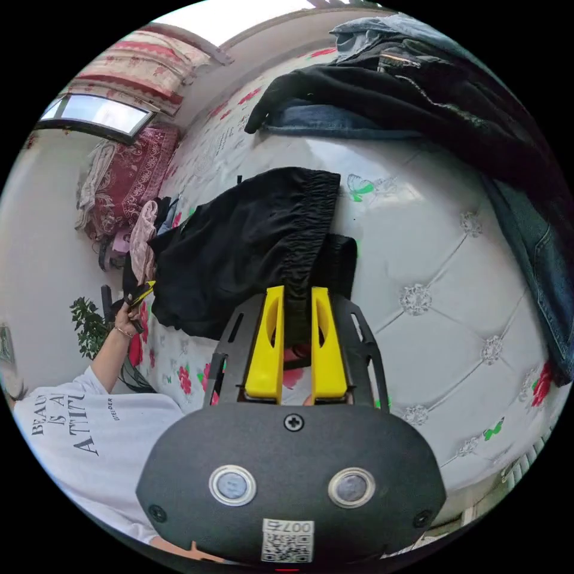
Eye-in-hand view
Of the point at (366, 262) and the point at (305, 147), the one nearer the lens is the point at (366, 262).
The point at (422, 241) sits 0.15 meters from the camera.
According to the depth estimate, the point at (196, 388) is 0.35 meters from the camera.
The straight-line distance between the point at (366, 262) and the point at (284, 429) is 0.19 meters.
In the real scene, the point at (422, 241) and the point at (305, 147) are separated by 0.27 meters, point to point.
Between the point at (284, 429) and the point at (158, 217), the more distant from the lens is the point at (158, 217).
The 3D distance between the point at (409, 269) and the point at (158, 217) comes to 0.77 meters.
